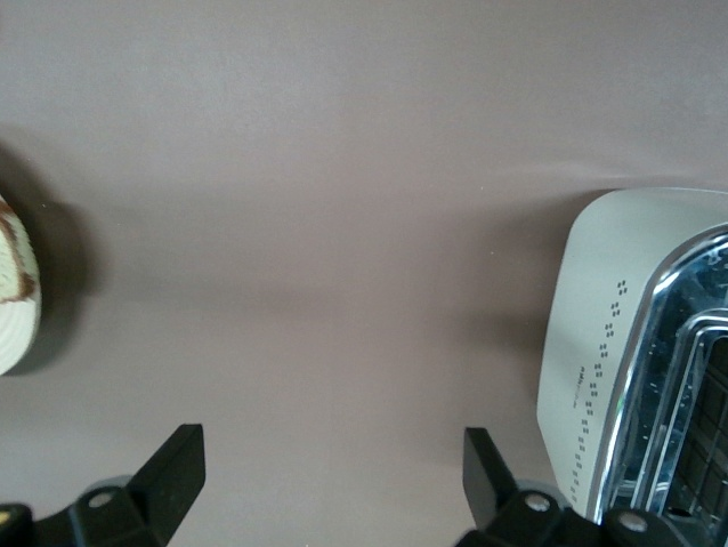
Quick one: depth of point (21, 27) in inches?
16 in

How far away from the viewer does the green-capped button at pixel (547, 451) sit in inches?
no green-capped button in view

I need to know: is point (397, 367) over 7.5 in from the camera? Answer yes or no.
yes

